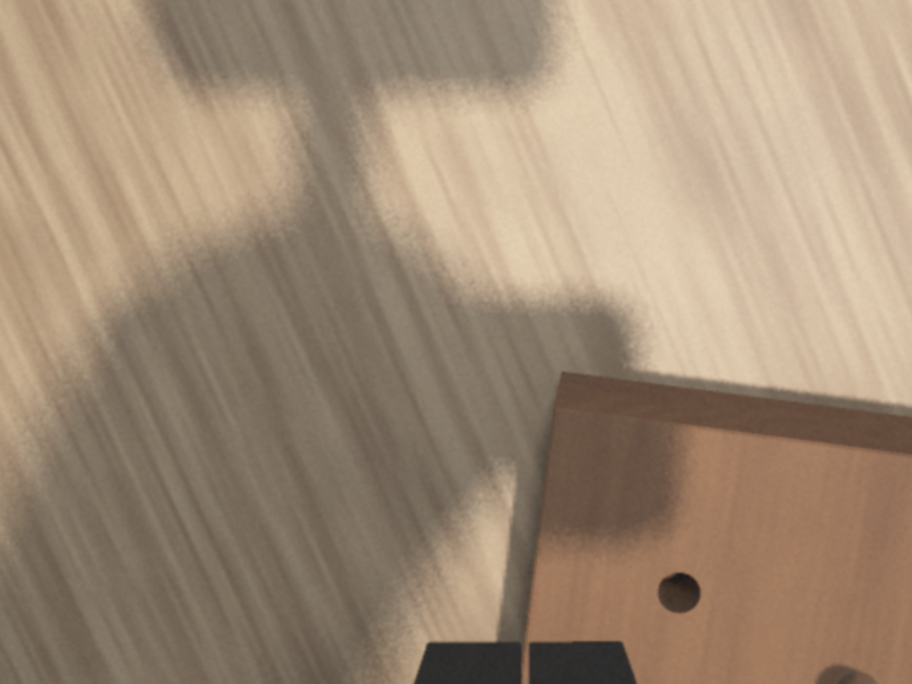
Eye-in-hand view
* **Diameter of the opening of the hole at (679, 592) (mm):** 8
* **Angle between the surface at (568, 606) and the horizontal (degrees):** 0
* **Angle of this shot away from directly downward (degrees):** 12
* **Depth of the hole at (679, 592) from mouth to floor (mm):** 16
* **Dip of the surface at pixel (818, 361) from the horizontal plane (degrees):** 0
